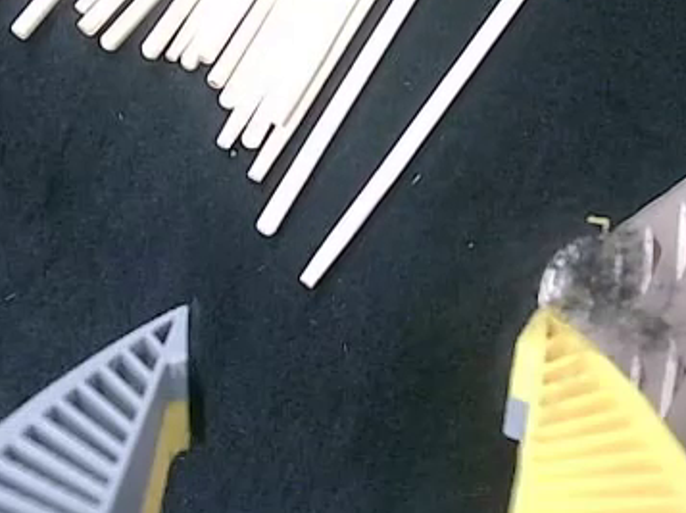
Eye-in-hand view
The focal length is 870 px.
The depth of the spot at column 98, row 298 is 0.23 meters.
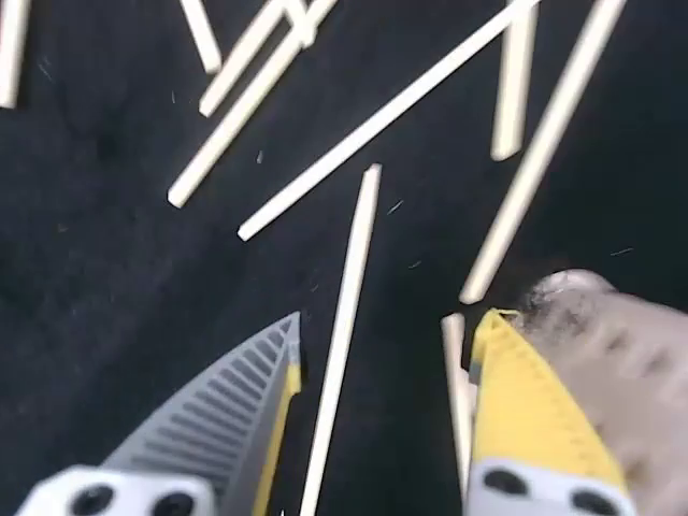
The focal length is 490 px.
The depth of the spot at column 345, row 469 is 0.20 meters.
